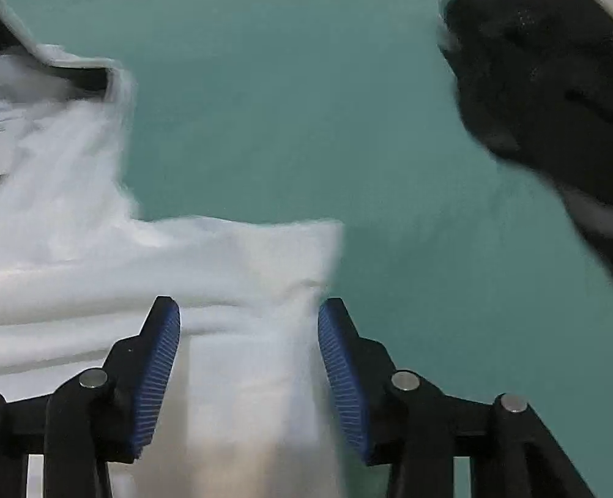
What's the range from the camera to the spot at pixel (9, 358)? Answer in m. 0.125
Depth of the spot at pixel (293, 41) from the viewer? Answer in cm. 34.7
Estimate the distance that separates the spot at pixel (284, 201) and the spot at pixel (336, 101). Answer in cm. 11.9
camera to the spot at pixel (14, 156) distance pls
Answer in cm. 19.3
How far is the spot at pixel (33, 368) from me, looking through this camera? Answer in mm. 128
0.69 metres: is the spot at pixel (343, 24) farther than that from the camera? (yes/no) no
